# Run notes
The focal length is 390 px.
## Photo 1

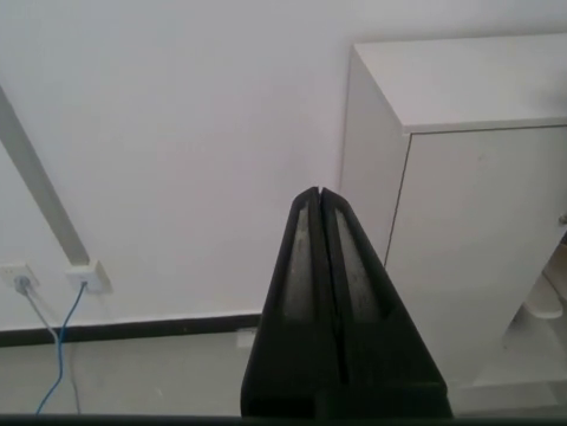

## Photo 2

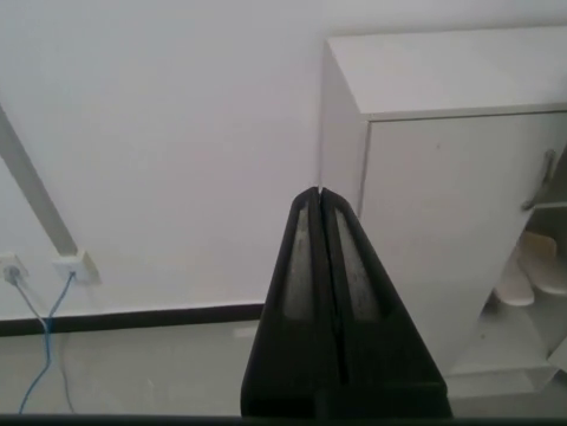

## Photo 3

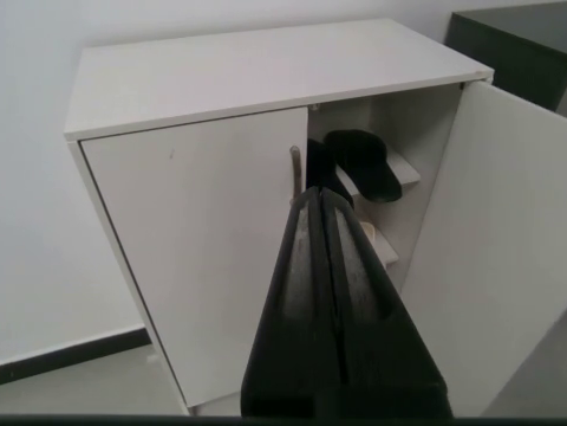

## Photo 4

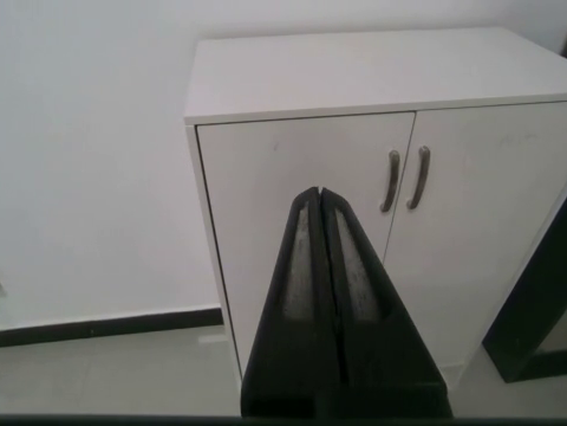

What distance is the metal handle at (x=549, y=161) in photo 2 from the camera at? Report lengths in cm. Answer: around 48.6 centimetres
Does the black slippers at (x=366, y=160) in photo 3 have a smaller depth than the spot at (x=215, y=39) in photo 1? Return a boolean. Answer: false
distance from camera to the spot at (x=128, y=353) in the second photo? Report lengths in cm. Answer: around 106.1 centimetres
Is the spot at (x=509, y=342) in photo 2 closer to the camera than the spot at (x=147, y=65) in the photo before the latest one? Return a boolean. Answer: false
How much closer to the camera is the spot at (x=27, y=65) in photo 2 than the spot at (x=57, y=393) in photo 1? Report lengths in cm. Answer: 34.7 centimetres
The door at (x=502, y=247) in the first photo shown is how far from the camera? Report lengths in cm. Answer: around 54.0 centimetres
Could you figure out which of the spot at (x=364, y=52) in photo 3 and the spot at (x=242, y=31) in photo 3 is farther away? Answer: the spot at (x=242, y=31) in photo 3
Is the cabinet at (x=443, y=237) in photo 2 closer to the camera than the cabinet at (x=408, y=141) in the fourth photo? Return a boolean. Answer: false
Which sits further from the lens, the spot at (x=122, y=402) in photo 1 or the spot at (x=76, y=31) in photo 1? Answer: the spot at (x=122, y=402) in photo 1
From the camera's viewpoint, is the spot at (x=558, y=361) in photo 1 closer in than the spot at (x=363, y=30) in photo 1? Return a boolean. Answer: false
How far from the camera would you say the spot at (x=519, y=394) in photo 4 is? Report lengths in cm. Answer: around 98.6 centimetres
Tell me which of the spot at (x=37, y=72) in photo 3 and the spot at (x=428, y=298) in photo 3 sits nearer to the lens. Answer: the spot at (x=37, y=72) in photo 3
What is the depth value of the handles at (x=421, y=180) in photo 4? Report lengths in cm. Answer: around 50.7 centimetres
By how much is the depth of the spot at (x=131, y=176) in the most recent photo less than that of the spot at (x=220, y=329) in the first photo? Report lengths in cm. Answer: 29.3 centimetres
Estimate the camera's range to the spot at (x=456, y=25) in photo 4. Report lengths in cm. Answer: around 67.5 centimetres
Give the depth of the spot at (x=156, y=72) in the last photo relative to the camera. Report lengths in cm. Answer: around 66.5 centimetres
